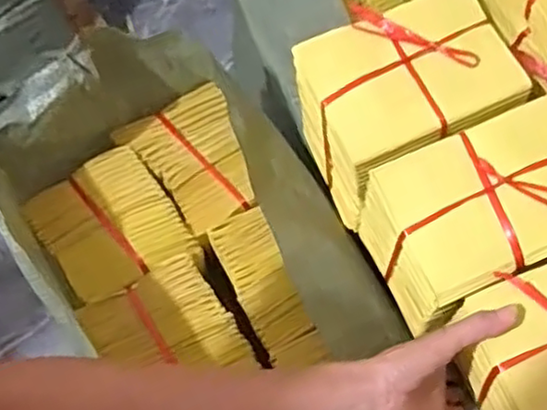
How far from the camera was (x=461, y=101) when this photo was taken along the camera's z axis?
52.6 cm

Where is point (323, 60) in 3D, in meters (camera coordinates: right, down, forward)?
(0.045, -0.116, 0.559)

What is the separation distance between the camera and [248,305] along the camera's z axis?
2.017 feet

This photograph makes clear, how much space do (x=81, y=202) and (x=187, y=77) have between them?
0.16 meters

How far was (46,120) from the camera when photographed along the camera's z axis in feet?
2.04

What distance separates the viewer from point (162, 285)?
635 millimetres

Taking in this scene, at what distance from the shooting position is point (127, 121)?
0.70 m

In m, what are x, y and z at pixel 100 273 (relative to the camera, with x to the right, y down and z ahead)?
(-0.158, 0.069, 0.650)

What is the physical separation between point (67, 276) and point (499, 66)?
43.2 centimetres

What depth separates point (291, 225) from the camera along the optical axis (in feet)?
1.97

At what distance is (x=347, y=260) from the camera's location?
59.9 cm

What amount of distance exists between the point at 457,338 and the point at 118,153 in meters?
0.40

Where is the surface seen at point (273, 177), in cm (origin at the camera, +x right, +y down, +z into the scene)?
(0.4, -2.2, 61.1)

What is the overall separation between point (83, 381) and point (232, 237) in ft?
0.94

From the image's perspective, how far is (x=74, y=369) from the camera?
0.38 meters

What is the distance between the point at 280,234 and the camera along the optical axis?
593 mm
